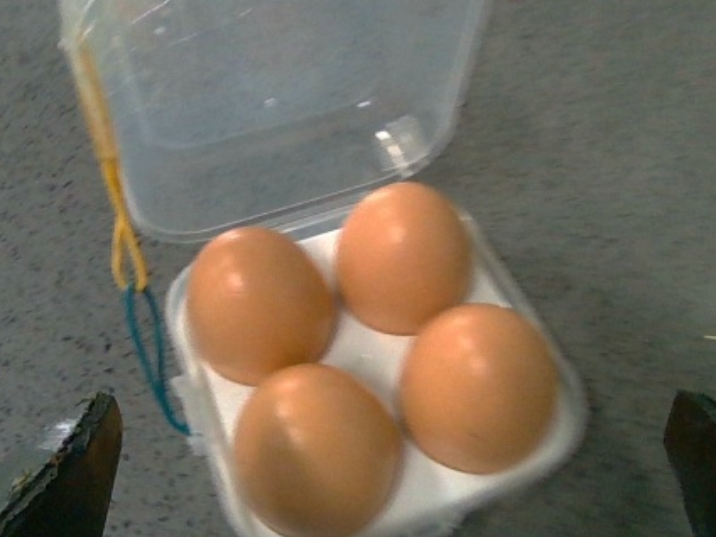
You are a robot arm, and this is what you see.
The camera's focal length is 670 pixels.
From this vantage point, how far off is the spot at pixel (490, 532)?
approx. 19.8 centimetres

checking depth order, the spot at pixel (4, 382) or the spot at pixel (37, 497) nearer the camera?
the spot at pixel (37, 497)

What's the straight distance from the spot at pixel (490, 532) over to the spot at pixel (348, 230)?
approx. 9.8 centimetres

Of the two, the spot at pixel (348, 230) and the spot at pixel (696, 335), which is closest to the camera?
the spot at pixel (348, 230)

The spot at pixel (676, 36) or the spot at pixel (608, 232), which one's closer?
the spot at pixel (608, 232)

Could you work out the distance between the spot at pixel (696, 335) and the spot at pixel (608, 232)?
approx. 5.2 centimetres

